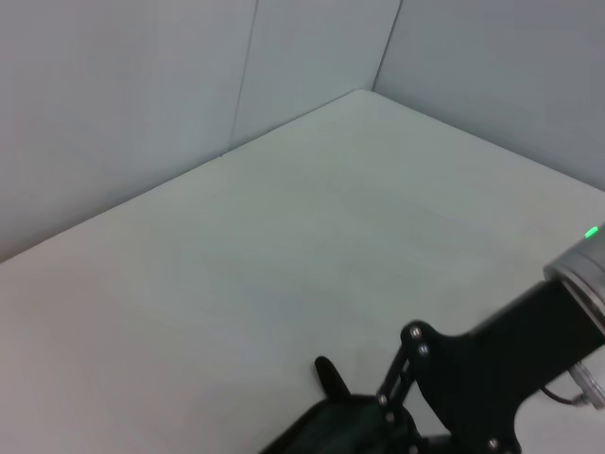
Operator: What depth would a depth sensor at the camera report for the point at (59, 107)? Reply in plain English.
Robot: 0.417 meters or so.
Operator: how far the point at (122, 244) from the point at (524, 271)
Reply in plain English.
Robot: Close to 0.402 meters.
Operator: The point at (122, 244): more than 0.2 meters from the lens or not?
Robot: Yes
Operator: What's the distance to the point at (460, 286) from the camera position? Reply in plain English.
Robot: It's about 0.556 meters away.
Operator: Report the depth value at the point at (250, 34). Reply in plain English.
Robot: Around 0.568 meters.
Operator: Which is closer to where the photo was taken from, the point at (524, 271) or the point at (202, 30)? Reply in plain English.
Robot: The point at (202, 30) is nearer the lens.
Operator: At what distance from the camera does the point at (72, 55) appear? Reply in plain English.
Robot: Somewhere near 0.401 meters.
